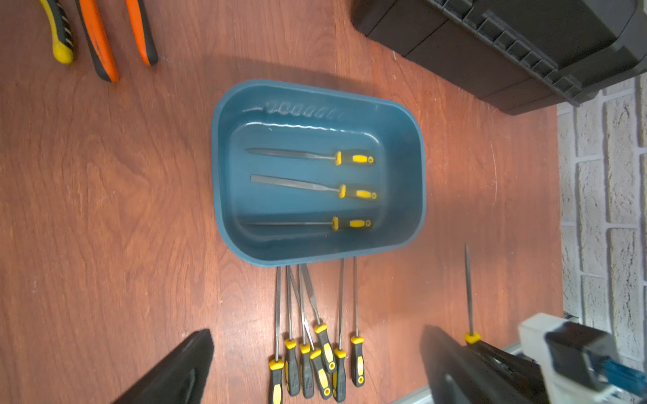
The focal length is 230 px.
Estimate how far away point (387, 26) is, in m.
0.31
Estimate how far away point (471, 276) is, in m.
0.42
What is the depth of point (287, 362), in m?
0.28
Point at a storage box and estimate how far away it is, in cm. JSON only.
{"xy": [214, 167], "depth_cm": 19.8}
